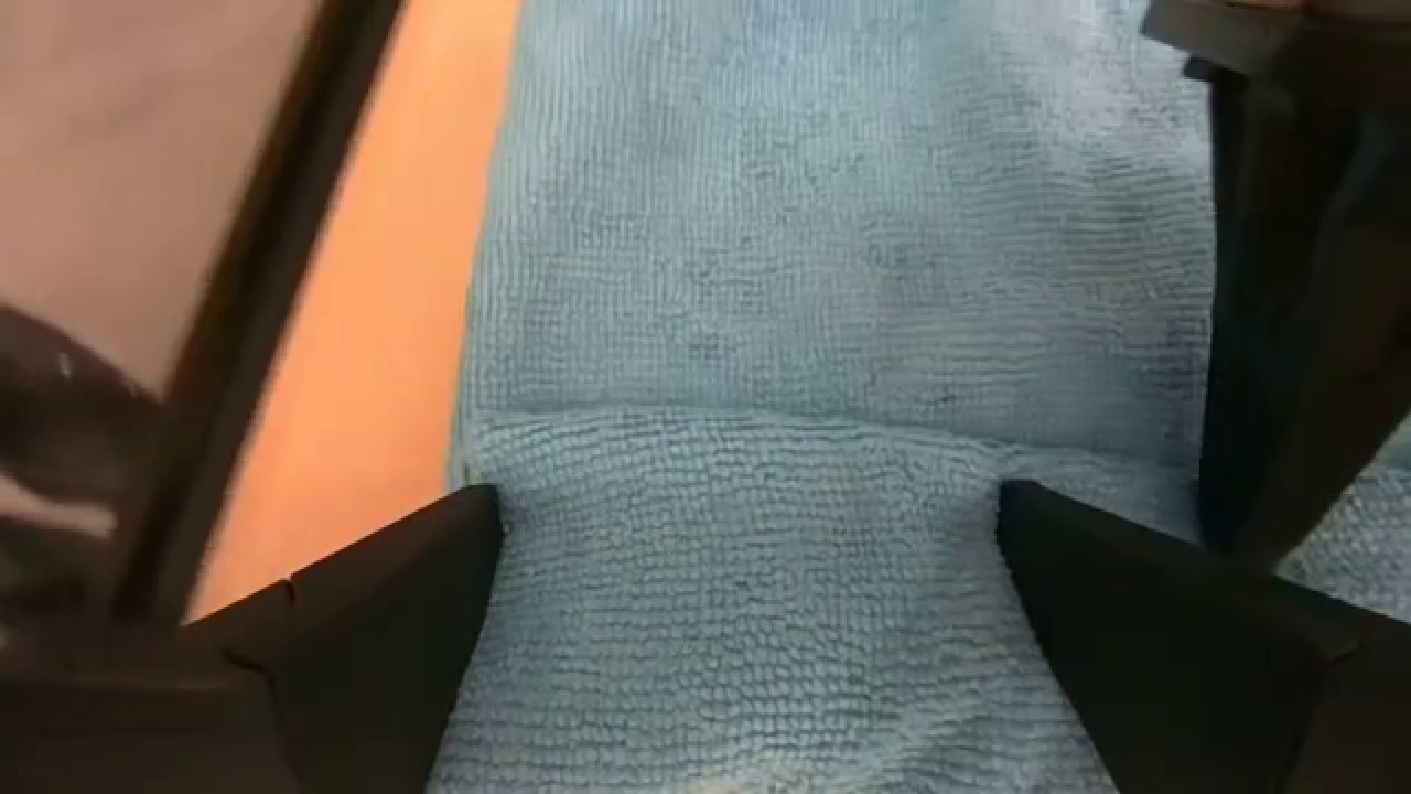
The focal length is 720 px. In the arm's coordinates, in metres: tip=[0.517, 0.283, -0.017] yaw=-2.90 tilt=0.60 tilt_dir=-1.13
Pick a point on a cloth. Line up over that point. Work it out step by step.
Cloth: at (841, 305)
Where the gripper would land: (775, 521)
Error right in the image ≈ 0.011 m
Error up in the image ≈ 0.036 m
Image right, in the arm's axes = (cos(yaw), sin(yaw)) = (cos(-2.90), sin(-2.90)) = (-0.971, -0.239)
Image up, in the arm's axes = (-sin(yaw), cos(yaw)) = (0.239, -0.971)
Move = error right * image right + error up * image up = 0.011 * (-0.971, -0.239) + 0.036 * (0.239, -0.971) = (-0.002, -0.038) m
Goal = tip + move = (0.517, 0.283) + (-0.002, -0.038) = (0.515, 0.245) m
Length of the move = sqrt((-0.002)^2 + (-0.038)^2) = 0.038 m
Already lined up (within 0.02 m)? 0.038 >= 0.02, so no
